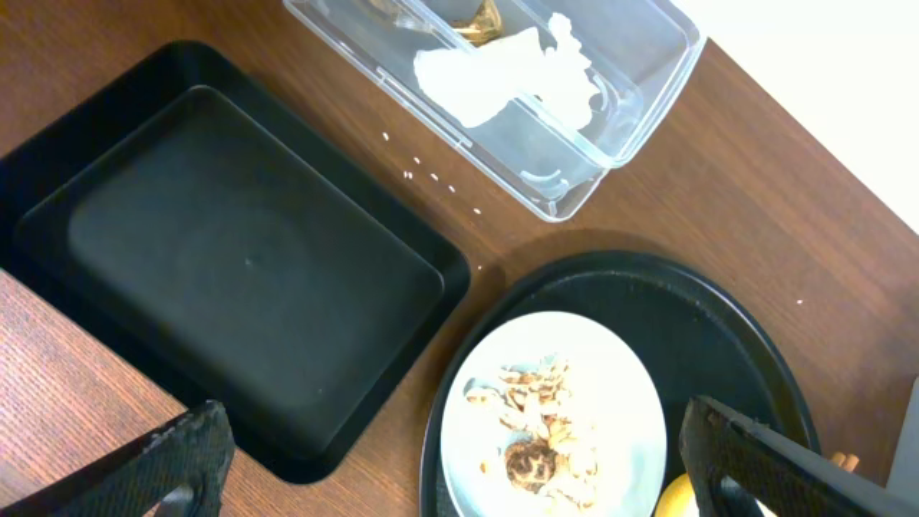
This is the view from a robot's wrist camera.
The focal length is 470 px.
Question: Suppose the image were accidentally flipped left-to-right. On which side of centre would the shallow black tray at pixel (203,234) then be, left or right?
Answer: right

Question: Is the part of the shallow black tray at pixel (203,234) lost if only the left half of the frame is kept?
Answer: no

